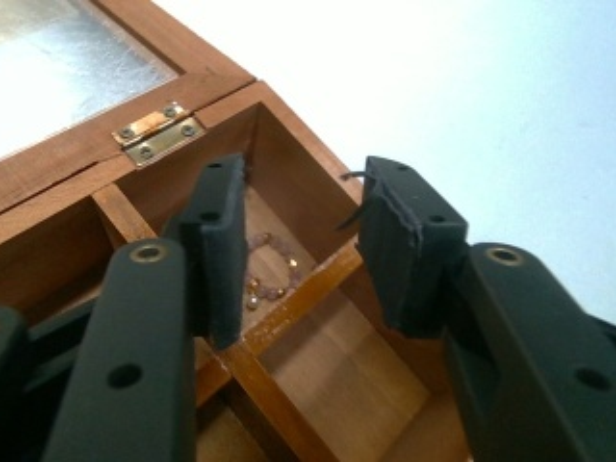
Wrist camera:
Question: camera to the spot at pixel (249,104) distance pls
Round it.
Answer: ~0.14 m

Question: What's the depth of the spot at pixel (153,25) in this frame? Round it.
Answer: ~0.16 m

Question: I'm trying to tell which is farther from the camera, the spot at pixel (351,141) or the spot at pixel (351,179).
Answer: the spot at pixel (351,141)

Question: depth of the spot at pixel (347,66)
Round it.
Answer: ~0.24 m

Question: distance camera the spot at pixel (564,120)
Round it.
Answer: ~0.27 m

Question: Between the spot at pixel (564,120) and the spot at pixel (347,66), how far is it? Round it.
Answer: ~0.14 m

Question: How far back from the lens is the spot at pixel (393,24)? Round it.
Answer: ~0.26 m

